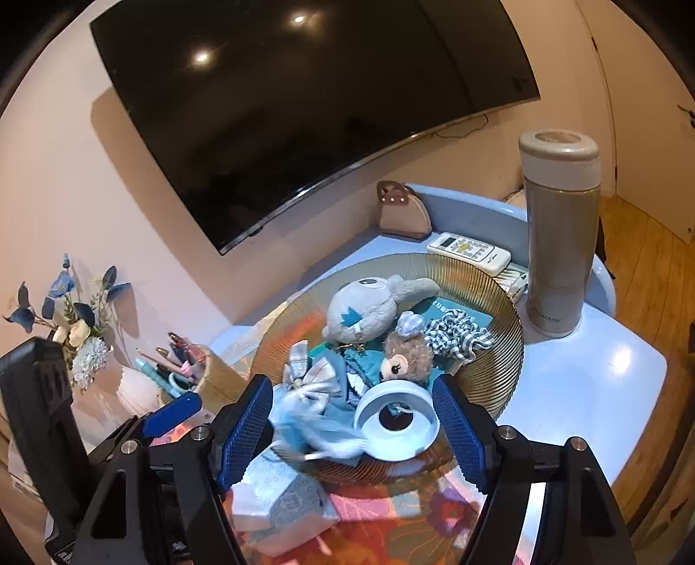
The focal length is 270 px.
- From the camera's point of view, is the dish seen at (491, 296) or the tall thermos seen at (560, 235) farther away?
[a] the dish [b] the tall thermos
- a
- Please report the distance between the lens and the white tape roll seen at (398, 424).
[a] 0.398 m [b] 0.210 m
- b
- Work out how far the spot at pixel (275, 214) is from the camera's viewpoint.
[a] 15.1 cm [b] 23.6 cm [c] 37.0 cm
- c
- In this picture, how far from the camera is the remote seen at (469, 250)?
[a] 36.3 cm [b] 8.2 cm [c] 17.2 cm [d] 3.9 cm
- a
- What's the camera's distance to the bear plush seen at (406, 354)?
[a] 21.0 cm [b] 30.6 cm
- a
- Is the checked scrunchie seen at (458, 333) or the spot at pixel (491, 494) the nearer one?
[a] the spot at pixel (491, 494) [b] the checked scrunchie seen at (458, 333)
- a
